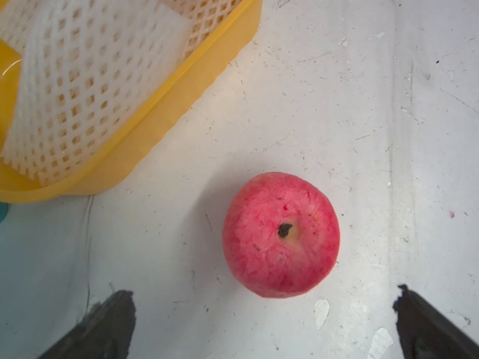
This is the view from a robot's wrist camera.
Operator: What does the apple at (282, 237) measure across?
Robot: 6.5 centimetres
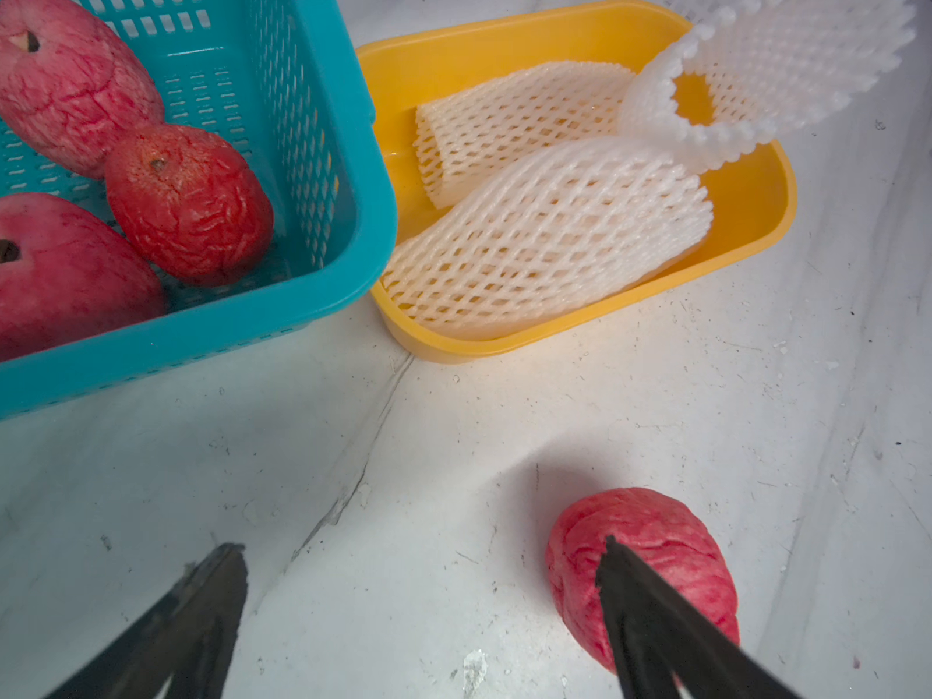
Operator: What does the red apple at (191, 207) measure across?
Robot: 6.0 centimetres
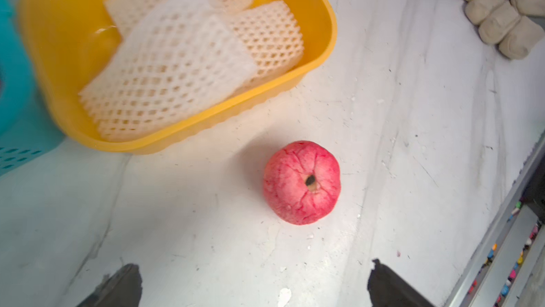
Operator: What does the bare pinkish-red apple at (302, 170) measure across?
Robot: 6.5 centimetres
